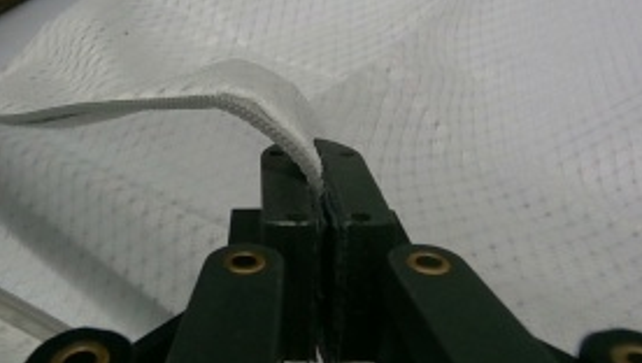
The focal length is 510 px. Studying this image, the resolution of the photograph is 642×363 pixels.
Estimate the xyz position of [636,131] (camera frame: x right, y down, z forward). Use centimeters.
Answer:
(11.9, -2.0, 20.5)

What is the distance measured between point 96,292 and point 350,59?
0.134 meters

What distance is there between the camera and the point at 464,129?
19.9 centimetres

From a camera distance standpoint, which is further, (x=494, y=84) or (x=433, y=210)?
(x=494, y=84)

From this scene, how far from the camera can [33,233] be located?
0.524 feet

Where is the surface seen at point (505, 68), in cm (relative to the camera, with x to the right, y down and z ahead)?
(7.7, -4.8, 21.9)

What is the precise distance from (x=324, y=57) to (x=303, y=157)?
0.415 ft

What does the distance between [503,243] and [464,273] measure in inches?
4.30

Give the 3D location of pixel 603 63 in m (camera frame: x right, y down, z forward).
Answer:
(0.119, -0.050, 0.225)

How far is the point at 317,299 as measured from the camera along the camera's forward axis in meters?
0.087

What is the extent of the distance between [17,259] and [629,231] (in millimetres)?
201

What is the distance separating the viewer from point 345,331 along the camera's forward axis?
0.082 meters

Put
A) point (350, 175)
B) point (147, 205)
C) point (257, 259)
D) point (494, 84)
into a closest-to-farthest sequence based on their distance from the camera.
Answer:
point (257, 259)
point (350, 175)
point (147, 205)
point (494, 84)

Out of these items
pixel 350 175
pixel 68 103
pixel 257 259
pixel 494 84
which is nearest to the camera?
pixel 257 259

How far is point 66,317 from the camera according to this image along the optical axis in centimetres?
14.2

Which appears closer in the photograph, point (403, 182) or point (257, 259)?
point (257, 259)

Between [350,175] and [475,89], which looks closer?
[350,175]

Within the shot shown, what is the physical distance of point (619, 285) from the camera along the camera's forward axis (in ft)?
0.557

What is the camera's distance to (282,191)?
0.295 feet

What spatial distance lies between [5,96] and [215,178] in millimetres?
97

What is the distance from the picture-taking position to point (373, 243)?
0.080 meters

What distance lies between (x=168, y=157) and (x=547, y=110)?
0.148 metres

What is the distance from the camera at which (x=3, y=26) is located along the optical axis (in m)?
0.212
